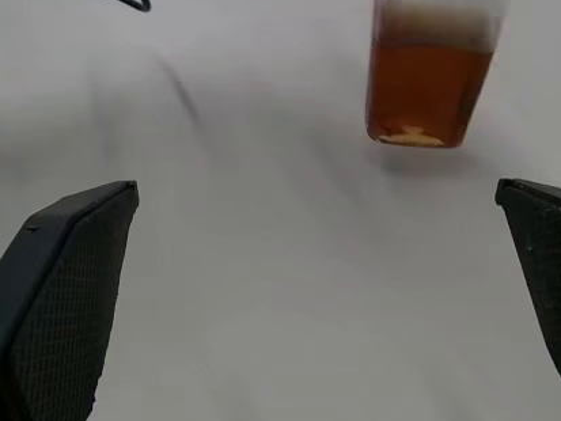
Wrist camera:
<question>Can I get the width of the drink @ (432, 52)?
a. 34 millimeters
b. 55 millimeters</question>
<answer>b</answer>
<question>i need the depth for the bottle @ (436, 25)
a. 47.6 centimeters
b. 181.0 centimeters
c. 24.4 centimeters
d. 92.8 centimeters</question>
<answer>c</answer>
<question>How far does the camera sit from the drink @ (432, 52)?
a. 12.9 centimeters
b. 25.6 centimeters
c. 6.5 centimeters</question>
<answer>b</answer>
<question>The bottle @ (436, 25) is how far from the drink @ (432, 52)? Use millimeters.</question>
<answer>16 millimeters</answer>
